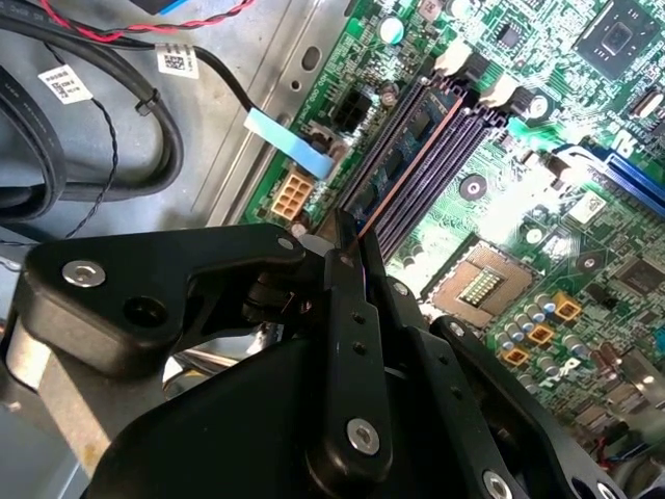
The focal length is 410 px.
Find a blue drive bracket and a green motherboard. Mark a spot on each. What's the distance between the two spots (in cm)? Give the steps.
Blue drive bracket: at (317, 163), depth ≈ 15.1 cm
Green motherboard: at (515, 241), depth ≈ 19.3 cm
Offset across the image ≈ 9.6 cm
Depth offset = 19.3 - 15.1 = 4.2 cm
Distance = sqrt(offset across the image^2 + depth offset^2) = sqrt(9.6^2 + 4.2^2) = 10.5 cm
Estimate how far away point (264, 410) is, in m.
0.069
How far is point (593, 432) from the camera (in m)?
0.248
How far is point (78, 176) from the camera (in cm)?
18.4
